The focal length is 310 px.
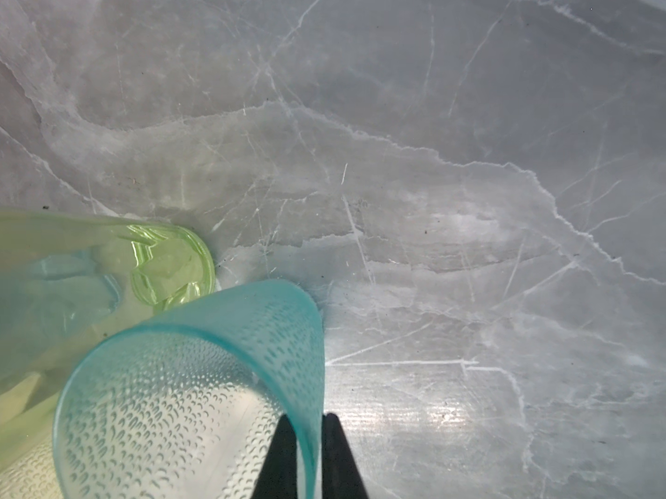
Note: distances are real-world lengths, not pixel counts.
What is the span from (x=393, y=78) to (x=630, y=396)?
0.208 meters

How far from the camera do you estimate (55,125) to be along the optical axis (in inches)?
8.02

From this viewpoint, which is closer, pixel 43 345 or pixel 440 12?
pixel 43 345

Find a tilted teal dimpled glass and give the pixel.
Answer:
(187, 416)

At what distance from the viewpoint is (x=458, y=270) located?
18.4 cm

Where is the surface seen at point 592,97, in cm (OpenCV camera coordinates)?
(13.1, -7.3, 16.9)

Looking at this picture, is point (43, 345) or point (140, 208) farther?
point (140, 208)

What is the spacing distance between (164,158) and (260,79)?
0.256 feet

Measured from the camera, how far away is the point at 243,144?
0.626ft

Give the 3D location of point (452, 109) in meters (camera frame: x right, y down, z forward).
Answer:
(0.064, -0.072, 0.176)

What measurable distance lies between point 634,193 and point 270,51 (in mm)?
208

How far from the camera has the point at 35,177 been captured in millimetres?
209

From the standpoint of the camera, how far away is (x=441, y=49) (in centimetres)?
17.4

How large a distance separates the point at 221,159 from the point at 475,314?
0.575ft

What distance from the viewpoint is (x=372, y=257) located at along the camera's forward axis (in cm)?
18.9

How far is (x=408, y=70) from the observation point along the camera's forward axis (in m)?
0.176

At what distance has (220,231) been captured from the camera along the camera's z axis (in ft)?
0.649

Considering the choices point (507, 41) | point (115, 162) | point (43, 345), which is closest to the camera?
point (43, 345)
